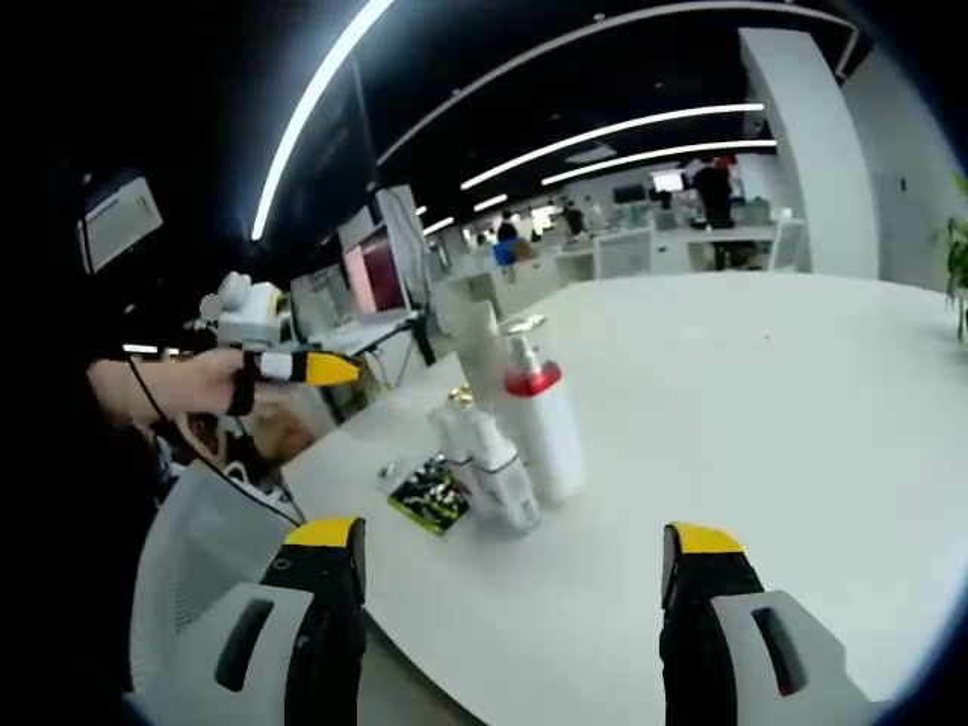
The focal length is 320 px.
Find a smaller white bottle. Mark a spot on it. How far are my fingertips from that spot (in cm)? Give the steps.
Where the fingertips would meet: pixel (528, 504), depth ≈ 12.8 cm
Smaller white bottle: pixel (502, 475), depth ≈ 22.0 cm
Forward = object depth − fingertip depth = 22.0 − 12.8 = 9.2 cm
Right of the fingertips ≈ -1.1 cm
Down from the fingertips ≈ 1.7 cm
Straight-line distance = √(forward² + right² + down²) = √(9.2² + (-1.1)² + 1.7²) = 9.4 cm
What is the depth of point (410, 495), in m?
0.339
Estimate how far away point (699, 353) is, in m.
0.430
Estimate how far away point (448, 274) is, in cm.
385.2
